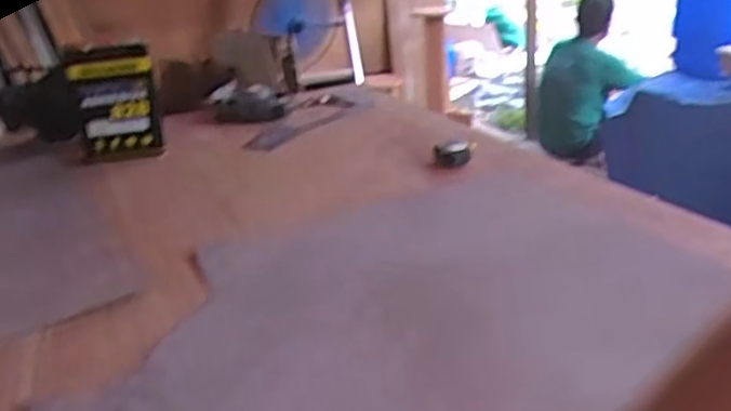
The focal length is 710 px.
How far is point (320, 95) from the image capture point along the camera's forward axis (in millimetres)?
2084

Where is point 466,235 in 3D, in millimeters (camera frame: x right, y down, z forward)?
(151, 44, 1063)

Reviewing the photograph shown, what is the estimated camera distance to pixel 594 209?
3.710 feet

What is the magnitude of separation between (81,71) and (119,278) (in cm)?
67.8

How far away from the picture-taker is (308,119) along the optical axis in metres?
1.893

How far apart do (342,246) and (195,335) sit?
24.0 centimetres

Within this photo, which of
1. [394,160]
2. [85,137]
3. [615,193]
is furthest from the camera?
[85,137]

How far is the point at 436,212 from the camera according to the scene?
1.096 metres

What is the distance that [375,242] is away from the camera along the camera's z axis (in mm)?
1037

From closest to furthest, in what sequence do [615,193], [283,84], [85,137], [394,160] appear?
[615,193] < [394,160] < [85,137] < [283,84]

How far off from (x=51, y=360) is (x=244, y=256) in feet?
0.937

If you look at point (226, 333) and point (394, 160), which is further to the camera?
point (394, 160)

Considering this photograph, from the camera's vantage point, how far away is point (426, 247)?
104.8cm

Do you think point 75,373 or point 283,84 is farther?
point 283,84

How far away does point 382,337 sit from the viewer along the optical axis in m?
0.870

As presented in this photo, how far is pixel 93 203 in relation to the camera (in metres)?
1.328

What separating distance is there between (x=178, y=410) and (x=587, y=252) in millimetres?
601

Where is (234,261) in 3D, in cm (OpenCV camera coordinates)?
(-18.8, 8.0, 101.8)

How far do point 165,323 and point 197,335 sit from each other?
78mm

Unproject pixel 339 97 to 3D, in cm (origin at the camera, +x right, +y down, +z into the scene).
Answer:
(-7.4, -30.1, 199.1)

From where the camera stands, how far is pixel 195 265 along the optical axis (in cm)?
108.8

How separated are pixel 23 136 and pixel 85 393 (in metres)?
1.254

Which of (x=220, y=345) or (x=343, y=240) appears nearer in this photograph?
(x=220, y=345)
